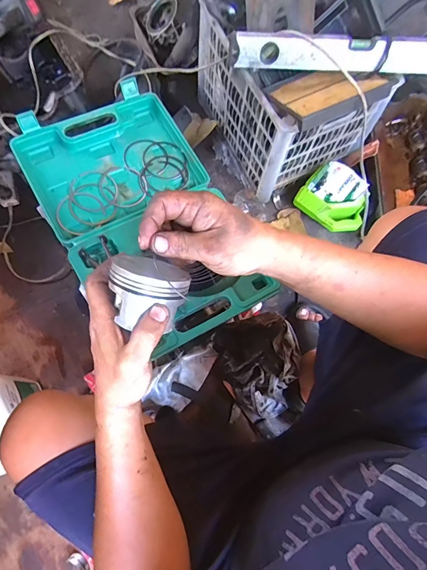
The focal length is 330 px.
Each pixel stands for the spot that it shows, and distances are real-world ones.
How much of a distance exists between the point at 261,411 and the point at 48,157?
67.8 cm

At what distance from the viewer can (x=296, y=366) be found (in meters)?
0.74

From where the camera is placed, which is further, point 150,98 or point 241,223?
point 150,98

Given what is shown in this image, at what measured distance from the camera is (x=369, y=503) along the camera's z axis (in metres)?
0.29

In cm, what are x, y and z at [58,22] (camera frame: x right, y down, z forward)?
(-49.0, -81.3, 112.6)

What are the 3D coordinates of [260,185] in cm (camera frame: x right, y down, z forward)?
(12.3, -26.1, 93.3)

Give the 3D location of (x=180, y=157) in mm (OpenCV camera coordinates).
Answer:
(-60, -224, 625)

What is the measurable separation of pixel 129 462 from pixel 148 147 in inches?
20.80

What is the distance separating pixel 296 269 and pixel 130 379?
0.597 feet

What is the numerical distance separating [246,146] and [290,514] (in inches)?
32.94

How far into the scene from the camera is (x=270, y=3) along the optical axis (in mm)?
736

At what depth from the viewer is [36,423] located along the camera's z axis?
340mm

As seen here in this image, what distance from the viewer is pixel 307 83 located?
778 millimetres

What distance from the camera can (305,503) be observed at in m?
0.32

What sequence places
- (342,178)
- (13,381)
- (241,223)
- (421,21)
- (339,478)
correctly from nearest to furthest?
(241,223) < (339,478) < (13,381) < (342,178) < (421,21)

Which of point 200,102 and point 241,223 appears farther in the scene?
point 200,102

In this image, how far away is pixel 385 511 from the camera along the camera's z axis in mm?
281

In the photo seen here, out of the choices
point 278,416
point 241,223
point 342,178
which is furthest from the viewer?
point 342,178

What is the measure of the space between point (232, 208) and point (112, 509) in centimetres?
29.6

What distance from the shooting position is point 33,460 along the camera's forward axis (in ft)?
1.07

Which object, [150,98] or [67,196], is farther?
[150,98]

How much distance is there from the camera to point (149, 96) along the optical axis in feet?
2.11

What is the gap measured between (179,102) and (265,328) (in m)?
0.77
